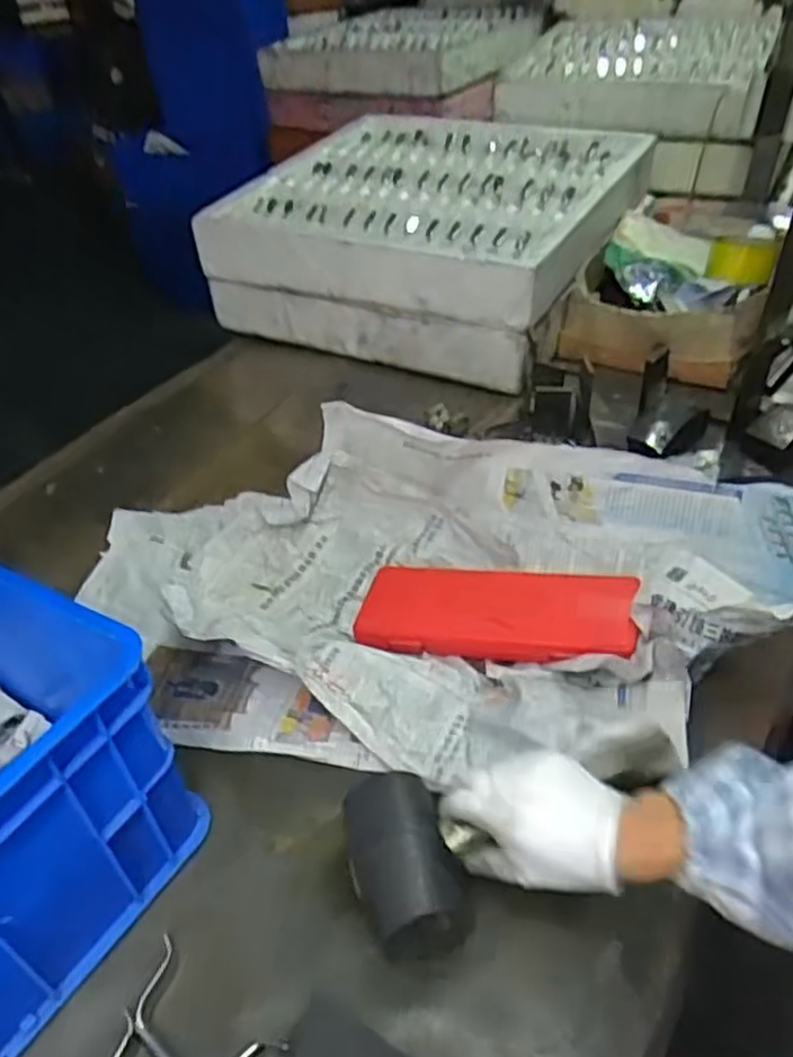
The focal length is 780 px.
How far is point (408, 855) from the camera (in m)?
0.520
